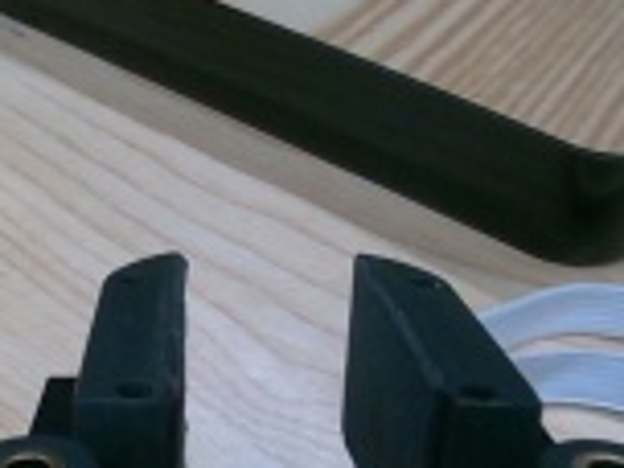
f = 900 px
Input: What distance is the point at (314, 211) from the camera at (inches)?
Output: 7.8 inches.
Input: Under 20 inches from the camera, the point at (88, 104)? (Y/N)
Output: Y.
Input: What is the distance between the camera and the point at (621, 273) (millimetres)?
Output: 189 millimetres.
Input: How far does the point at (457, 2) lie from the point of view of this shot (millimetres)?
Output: 237 millimetres.
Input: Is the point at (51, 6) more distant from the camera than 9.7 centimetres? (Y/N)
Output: Y.
